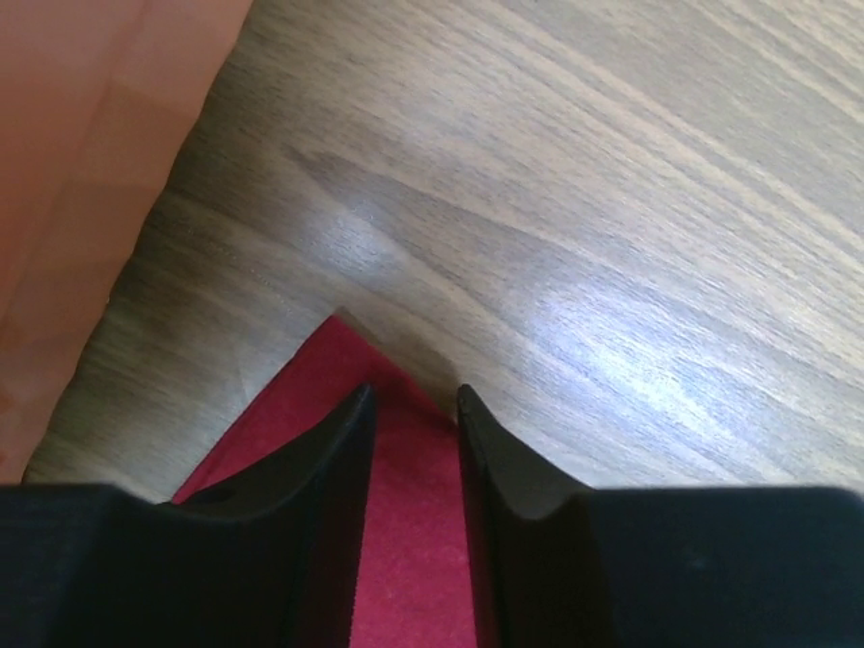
Q1. How far would my fingertips travel in a straight line to get to the pale sheen near (594, 311)?
A1. The pale sheen near (594, 311) is 2.2 in away.

